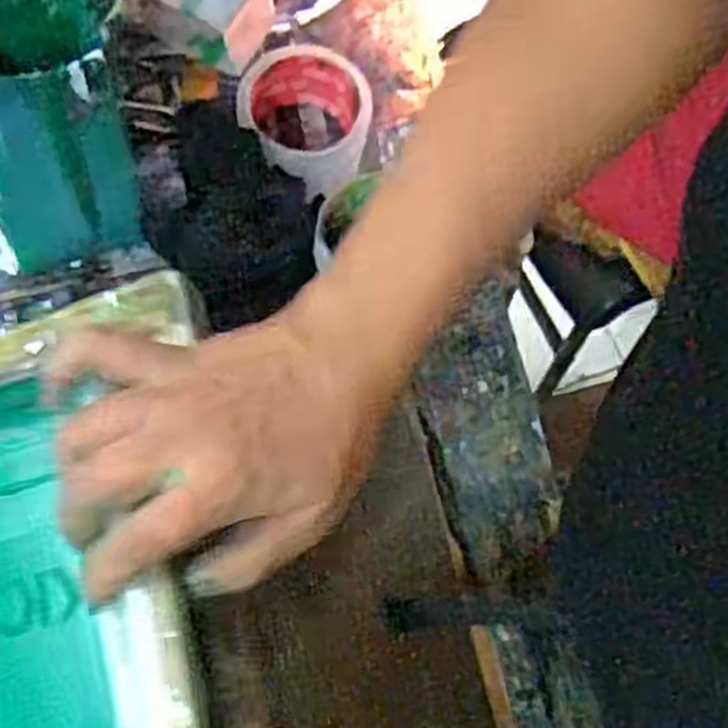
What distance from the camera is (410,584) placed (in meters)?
0.590

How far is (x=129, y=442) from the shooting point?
33.1 cm

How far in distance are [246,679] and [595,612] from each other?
0.744 feet

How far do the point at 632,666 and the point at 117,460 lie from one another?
371mm

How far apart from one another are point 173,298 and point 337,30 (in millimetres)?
376

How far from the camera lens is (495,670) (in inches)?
22.29

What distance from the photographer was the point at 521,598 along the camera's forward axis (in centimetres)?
58.0

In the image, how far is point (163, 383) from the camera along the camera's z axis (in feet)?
1.136

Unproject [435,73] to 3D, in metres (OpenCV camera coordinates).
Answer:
(0.049, -0.210, 0.741)

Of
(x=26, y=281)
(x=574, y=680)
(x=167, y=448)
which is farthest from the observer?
(x=26, y=281)

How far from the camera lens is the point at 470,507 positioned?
0.606 metres

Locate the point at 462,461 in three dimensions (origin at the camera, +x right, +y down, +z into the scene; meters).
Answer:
(0.066, 0.069, 0.616)

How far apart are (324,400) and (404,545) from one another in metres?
0.269

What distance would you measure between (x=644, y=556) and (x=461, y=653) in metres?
0.129

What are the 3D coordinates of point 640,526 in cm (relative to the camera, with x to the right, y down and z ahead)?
(17.3, 10.7, 58.3)

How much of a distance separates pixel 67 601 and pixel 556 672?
0.309 m

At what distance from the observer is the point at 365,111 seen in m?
0.687

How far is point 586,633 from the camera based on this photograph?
0.562 metres

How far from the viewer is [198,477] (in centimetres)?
32.7

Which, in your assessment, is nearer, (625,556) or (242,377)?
(242,377)

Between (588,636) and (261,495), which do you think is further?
(588,636)

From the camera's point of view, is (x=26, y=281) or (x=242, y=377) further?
(x=26, y=281)

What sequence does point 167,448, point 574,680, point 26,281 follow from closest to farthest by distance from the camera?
point 167,448
point 574,680
point 26,281
